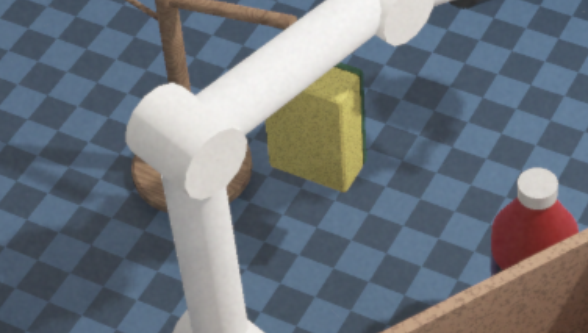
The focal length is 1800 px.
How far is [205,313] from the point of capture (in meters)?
1.254

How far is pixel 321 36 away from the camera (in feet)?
3.967

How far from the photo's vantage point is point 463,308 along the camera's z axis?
130.2cm

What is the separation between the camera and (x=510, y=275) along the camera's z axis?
51.65 inches

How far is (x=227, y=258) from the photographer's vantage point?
3.999ft

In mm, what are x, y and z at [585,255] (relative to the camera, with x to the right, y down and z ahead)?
(218, 67, 1341)

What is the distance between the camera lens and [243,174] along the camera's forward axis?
1.600 m

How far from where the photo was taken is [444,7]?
1745 millimetres

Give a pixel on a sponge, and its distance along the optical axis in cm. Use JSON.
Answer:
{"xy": [322, 130], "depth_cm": 141.9}

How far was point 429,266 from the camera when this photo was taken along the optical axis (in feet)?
5.042
